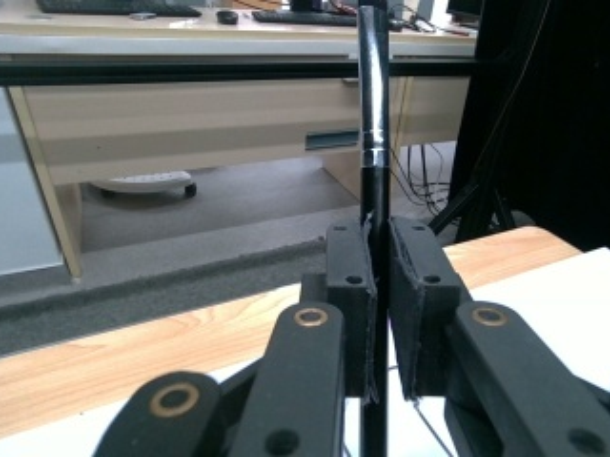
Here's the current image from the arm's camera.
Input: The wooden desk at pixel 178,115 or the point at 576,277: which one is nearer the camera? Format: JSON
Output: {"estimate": "point at 576,277"}
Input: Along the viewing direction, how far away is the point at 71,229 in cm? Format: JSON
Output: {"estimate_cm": 138}
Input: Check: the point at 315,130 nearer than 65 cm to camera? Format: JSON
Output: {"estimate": false}
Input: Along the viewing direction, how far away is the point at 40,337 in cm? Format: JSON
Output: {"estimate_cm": 117}
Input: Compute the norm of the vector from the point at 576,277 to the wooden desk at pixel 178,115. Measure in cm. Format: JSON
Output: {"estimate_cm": 112}
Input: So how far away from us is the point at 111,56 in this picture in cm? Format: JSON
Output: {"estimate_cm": 107}
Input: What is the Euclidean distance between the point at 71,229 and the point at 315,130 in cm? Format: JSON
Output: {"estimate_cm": 87}
